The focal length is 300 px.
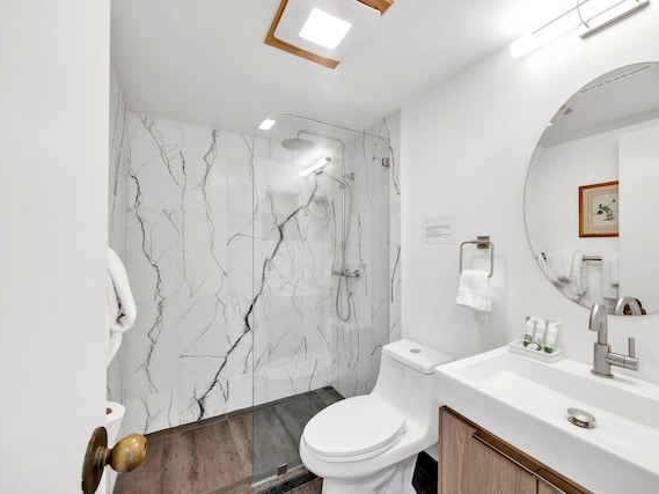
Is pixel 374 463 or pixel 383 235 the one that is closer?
pixel 374 463

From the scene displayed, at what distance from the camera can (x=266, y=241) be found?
2161mm

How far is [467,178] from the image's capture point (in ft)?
5.23

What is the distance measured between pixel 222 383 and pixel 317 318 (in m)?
0.99

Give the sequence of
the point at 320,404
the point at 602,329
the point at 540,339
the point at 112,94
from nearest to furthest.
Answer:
the point at 602,329 < the point at 540,339 < the point at 112,94 < the point at 320,404

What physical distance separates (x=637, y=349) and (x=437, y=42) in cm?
152

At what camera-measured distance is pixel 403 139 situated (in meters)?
2.04

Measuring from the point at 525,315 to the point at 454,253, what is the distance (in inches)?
18.7

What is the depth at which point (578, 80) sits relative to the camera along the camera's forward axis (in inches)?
45.7

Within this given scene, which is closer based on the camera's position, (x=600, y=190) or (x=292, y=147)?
(x=600, y=190)

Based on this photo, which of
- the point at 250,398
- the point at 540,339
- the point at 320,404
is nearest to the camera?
the point at 540,339

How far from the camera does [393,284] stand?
2.11 meters

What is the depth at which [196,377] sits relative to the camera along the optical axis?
2364 millimetres

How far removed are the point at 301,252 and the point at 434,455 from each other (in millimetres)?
1508

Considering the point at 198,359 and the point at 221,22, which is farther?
the point at 198,359

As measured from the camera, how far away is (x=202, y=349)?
7.81 feet

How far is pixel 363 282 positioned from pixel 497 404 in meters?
1.40

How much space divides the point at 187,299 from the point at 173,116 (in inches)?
53.9

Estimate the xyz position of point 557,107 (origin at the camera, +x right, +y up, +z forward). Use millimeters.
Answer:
(982, 602, 1223)

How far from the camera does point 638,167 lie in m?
1.01

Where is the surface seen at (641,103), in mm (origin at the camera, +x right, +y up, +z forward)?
(1127, 519, 1013)

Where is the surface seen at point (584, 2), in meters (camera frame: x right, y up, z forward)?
(0.99, 0.95, 1.10)

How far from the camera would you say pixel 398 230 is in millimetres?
2085
